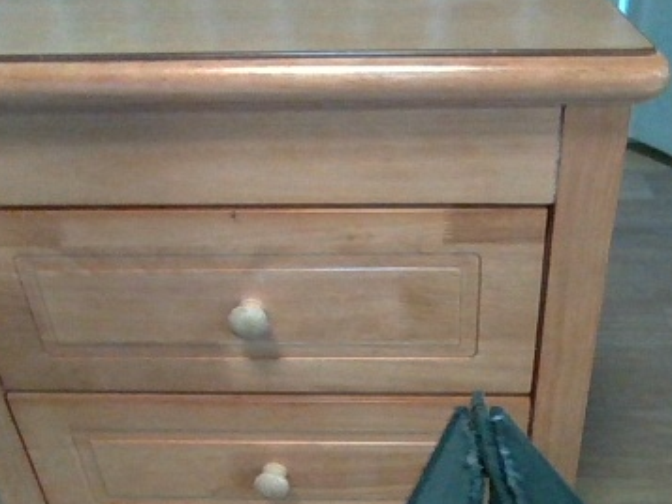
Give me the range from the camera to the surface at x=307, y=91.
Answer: roughly 0.398 meters
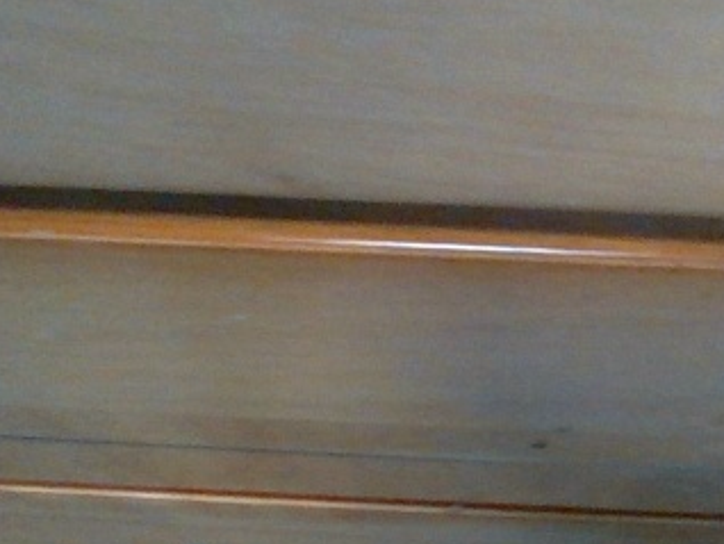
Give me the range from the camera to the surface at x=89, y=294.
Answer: roughly 0.074 meters
